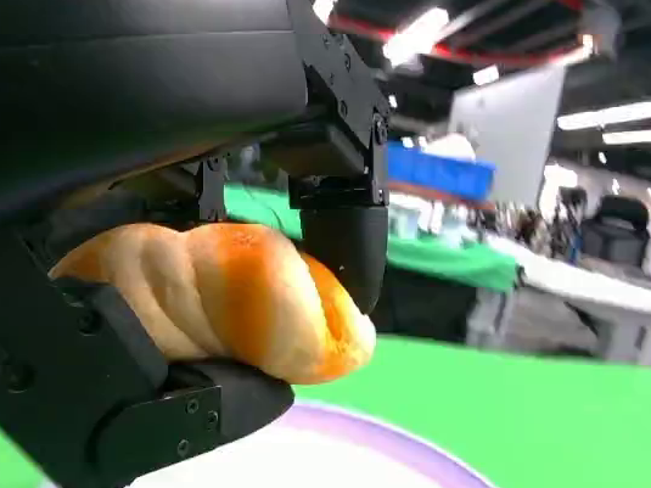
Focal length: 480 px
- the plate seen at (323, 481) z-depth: 23.4 cm.
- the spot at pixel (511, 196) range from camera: 127.6 cm.
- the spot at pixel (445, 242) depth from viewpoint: 92.6 cm.
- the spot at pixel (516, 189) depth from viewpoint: 126.8 cm.
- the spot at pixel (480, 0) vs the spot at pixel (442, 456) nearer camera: The spot at pixel (442, 456).
